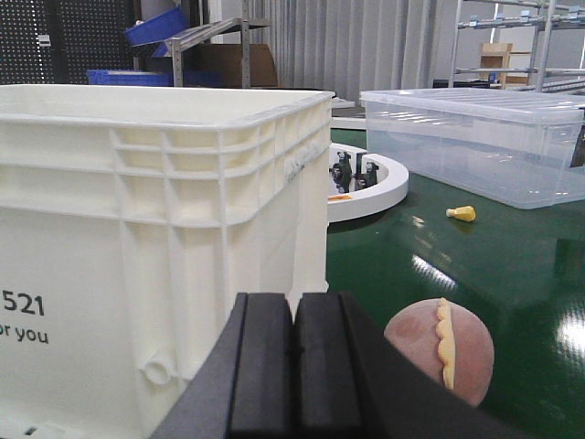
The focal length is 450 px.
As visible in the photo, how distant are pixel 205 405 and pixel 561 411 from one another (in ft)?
1.200

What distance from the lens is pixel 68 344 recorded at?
28.4cm

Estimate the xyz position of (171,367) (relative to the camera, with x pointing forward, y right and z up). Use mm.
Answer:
(259, -70, -92)

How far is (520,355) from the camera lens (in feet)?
1.356

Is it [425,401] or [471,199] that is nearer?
[425,401]

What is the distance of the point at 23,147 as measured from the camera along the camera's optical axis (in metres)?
0.249

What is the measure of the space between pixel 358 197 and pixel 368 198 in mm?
18

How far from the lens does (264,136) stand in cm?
25.0

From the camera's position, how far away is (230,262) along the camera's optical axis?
9.47 inches

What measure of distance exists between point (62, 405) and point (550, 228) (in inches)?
27.98

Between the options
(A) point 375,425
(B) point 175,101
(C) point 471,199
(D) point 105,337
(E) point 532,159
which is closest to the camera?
(A) point 375,425

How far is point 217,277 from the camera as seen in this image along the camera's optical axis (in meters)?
0.239

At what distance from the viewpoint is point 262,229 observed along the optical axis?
279 millimetres

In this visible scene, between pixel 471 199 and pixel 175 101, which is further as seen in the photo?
pixel 471 199

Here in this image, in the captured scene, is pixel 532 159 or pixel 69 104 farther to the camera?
pixel 532 159

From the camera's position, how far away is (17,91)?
529 mm

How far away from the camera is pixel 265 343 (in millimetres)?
94

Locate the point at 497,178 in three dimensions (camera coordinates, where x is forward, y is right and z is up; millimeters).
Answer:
(850, 378, 49)

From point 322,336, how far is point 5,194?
9.61 inches

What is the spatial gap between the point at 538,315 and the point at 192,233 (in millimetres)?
405

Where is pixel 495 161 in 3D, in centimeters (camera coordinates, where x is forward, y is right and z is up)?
(84.5, 37.2, 8.1)

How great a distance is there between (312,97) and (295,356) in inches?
12.29

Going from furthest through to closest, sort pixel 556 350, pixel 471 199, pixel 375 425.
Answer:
pixel 471 199 > pixel 556 350 > pixel 375 425
